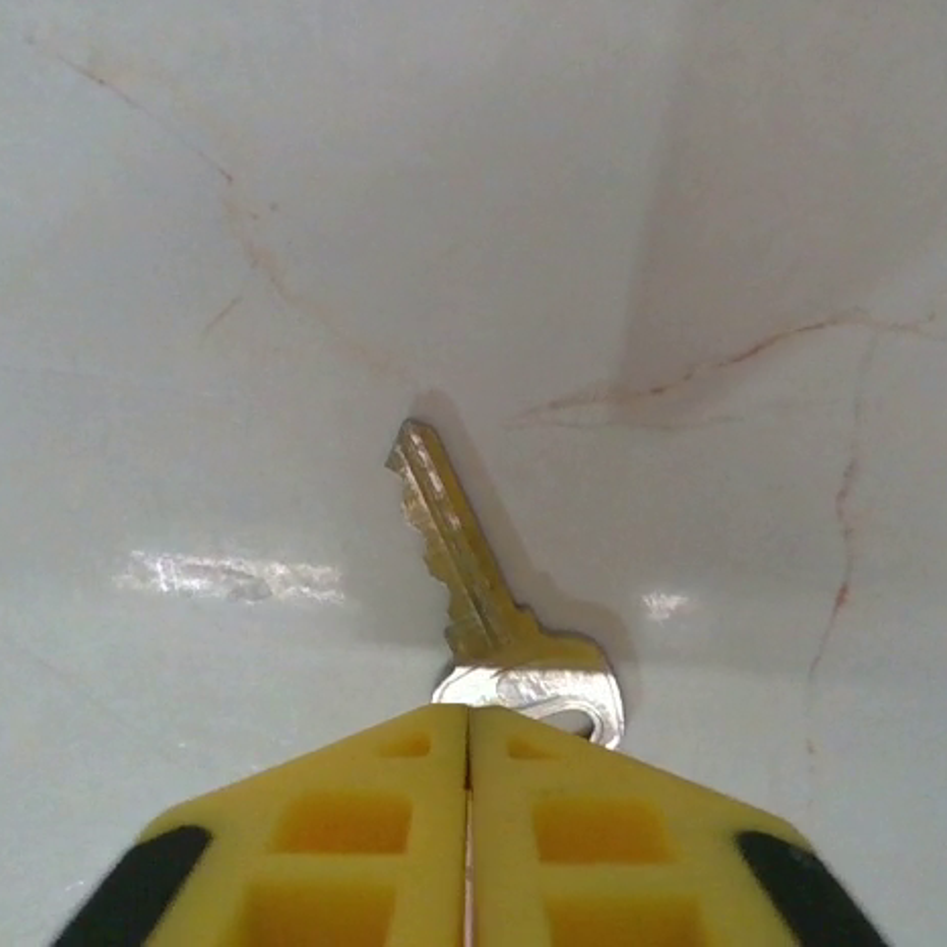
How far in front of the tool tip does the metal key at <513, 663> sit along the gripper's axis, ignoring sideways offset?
In the gripper's forward direction, the gap from the tips to the metal key at <513, 663> measures 1.4 centimetres.
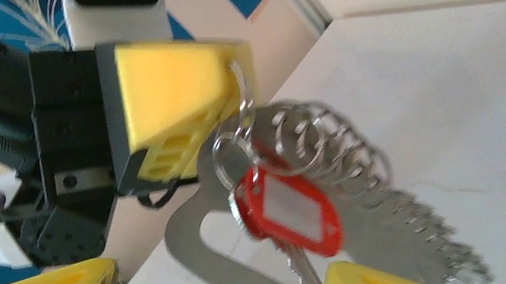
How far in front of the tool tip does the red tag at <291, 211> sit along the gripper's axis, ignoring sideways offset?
In the gripper's forward direction, the gap from the tips to the red tag at <291, 211> measures 3.2 centimetres.
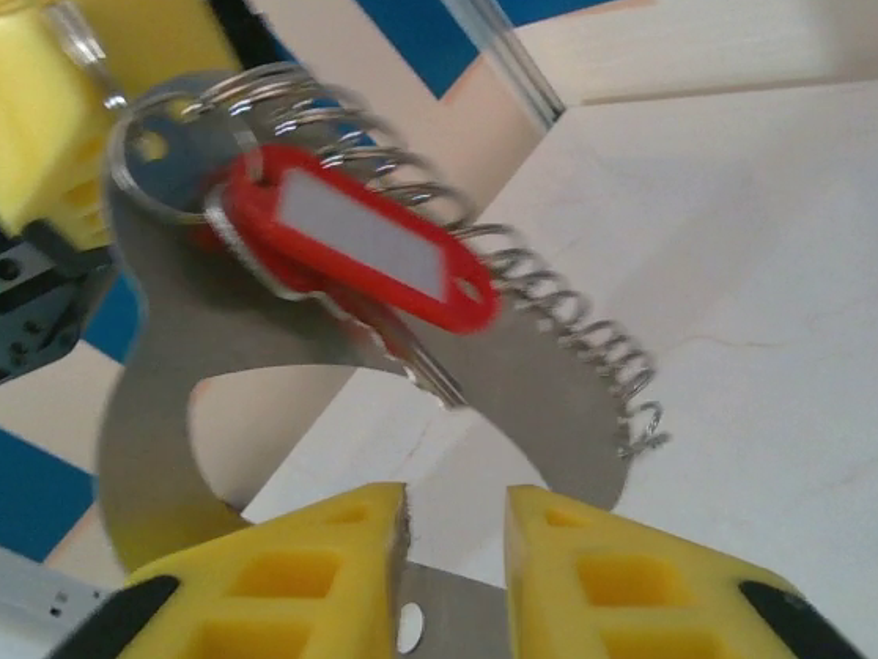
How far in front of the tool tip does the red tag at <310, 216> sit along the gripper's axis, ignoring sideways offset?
In the gripper's forward direction, the gap from the tips to the red tag at <310, 216> measures 1.2 centimetres.
